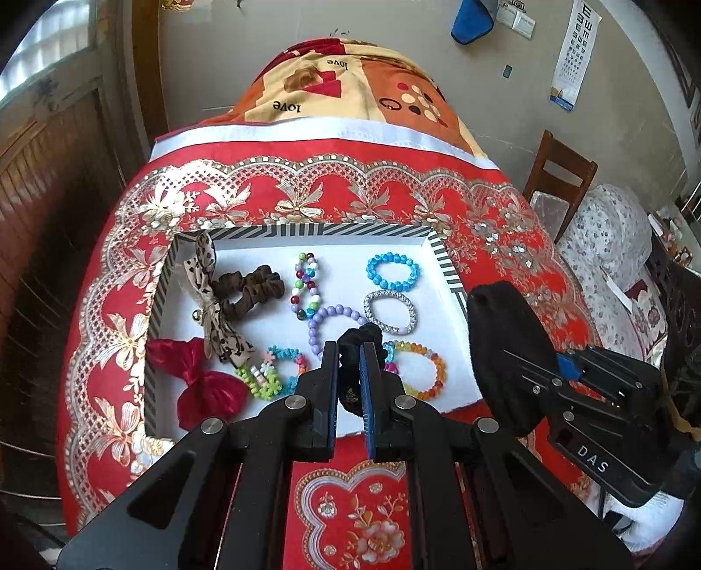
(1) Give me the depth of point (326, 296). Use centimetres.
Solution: 29.7
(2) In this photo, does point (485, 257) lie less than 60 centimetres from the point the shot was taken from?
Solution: yep
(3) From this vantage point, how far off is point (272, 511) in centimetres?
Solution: 3.9
